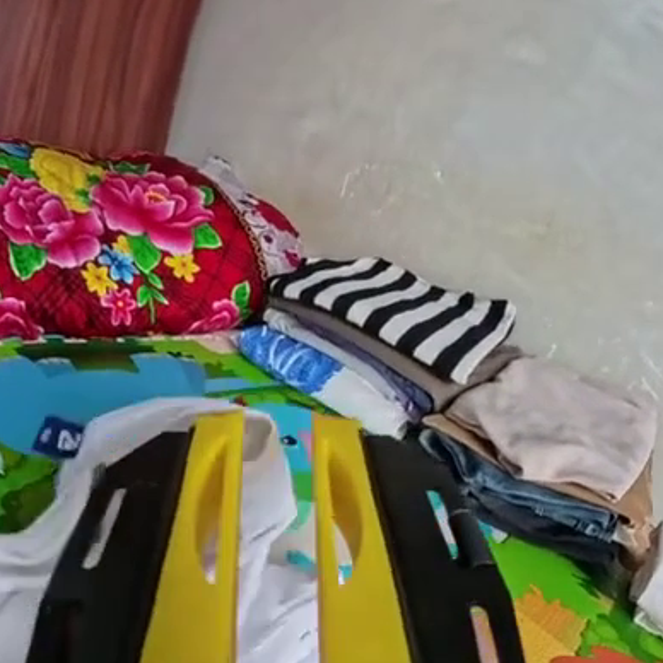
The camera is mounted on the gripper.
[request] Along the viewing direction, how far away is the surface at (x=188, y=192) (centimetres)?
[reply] Around 131.4 centimetres.
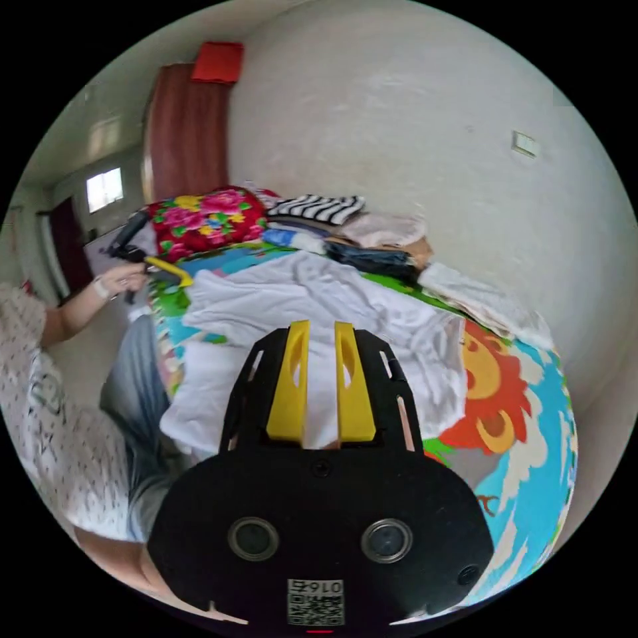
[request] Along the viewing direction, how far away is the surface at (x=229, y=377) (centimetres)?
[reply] Around 31.6 centimetres.
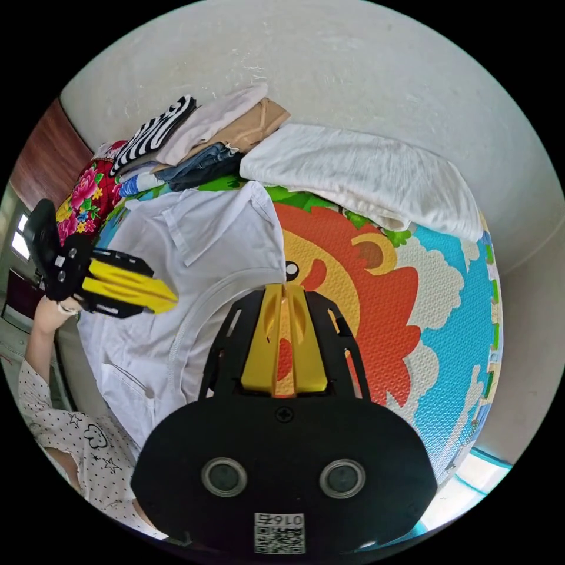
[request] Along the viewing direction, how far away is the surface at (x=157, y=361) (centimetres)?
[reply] Around 23.6 centimetres.
